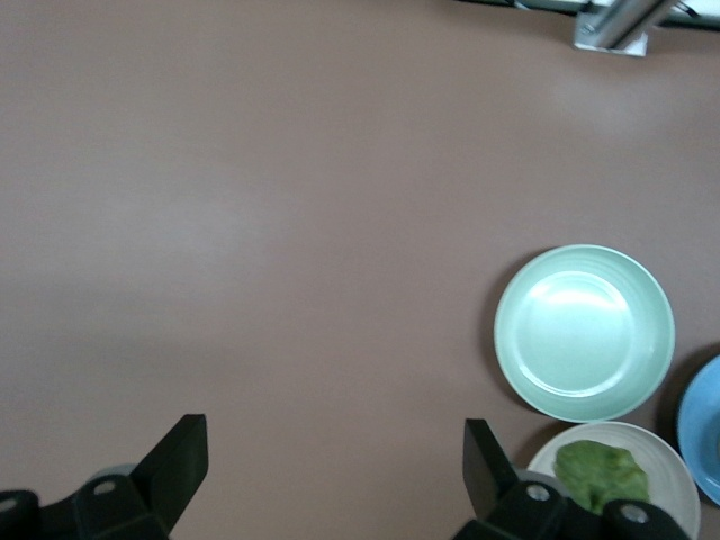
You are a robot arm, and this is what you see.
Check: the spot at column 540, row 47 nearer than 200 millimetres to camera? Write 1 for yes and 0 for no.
0
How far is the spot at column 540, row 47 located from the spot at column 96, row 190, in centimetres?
55.6 centimetres
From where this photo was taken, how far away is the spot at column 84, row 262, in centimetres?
51.9 centimetres
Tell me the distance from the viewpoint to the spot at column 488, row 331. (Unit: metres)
0.509 metres
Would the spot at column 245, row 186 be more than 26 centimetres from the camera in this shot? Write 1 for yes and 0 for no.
1
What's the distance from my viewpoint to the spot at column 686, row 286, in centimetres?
50.5 centimetres
